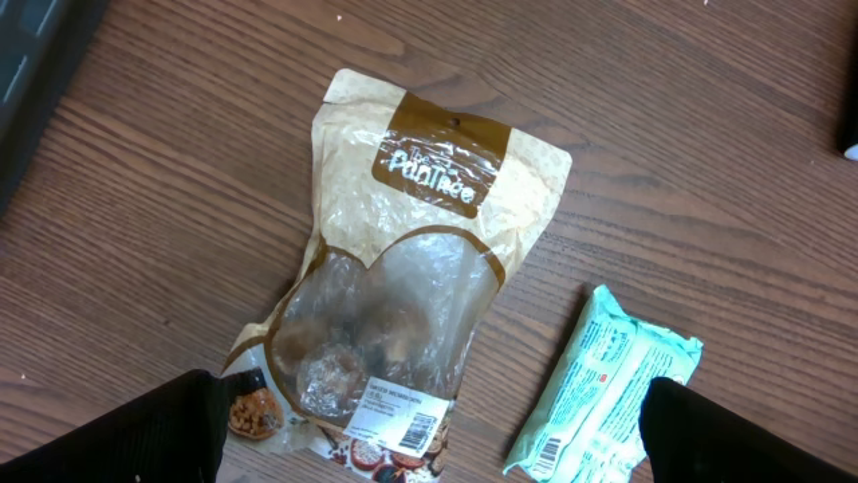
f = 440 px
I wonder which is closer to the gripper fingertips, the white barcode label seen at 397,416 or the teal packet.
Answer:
the white barcode label
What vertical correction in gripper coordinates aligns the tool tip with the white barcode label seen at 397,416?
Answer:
down: 11.7 cm
